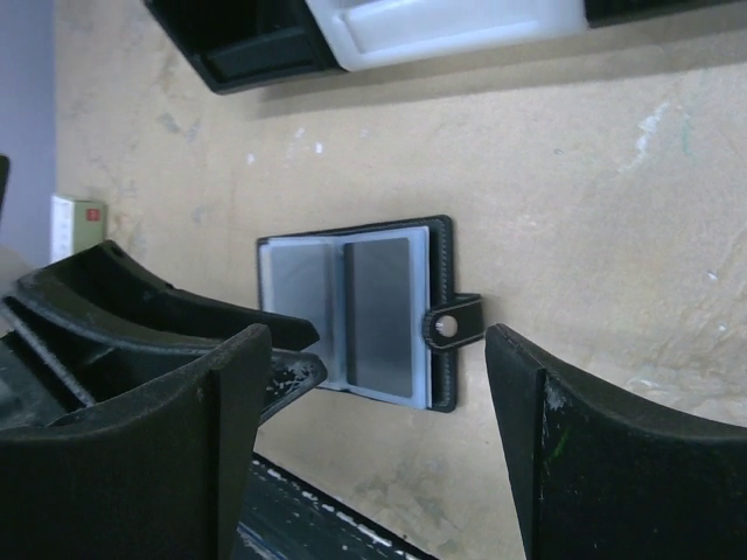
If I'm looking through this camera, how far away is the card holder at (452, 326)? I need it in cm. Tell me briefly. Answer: 21.4 cm.
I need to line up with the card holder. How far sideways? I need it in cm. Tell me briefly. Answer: Close to 3.4 cm right.
